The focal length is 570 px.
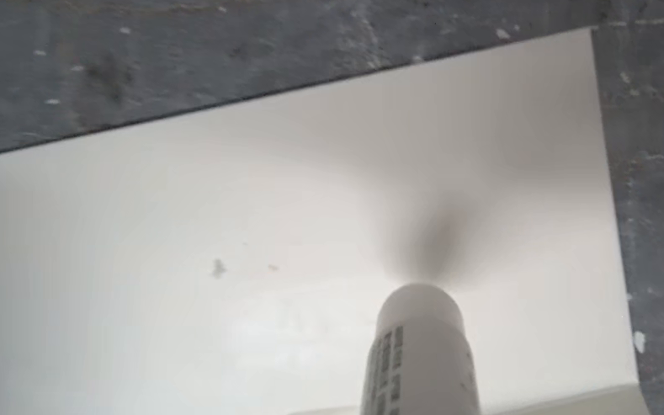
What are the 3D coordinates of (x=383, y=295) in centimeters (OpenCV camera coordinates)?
(1.7, 2.5, 17.9)

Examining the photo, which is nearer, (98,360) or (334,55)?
(334,55)

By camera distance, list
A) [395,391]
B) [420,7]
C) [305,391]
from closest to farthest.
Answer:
1. [395,391]
2. [420,7]
3. [305,391]

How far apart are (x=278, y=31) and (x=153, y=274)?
78 mm

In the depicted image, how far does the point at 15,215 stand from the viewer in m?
0.19

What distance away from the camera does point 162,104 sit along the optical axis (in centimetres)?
17.6

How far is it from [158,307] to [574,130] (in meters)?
0.14

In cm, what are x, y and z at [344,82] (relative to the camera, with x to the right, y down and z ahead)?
(0.4, -3.5, 16.8)

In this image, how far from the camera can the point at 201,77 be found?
0.17 meters

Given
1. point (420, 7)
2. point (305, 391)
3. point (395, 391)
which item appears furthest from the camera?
point (305, 391)

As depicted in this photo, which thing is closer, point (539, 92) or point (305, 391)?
point (539, 92)

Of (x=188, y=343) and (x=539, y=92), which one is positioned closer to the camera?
(x=539, y=92)

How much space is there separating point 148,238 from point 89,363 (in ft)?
0.14

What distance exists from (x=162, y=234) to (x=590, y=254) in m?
0.13

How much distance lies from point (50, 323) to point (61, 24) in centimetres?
8.4

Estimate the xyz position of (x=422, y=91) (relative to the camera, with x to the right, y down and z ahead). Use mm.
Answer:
(28, -33, 166)

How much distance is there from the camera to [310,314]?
0.18m

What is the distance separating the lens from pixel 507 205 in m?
0.17

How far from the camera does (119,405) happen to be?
0.20 m

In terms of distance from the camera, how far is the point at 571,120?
0.16m

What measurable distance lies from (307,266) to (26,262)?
0.08m

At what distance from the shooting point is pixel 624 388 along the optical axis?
17.8 cm

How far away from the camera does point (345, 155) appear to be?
0.17 meters
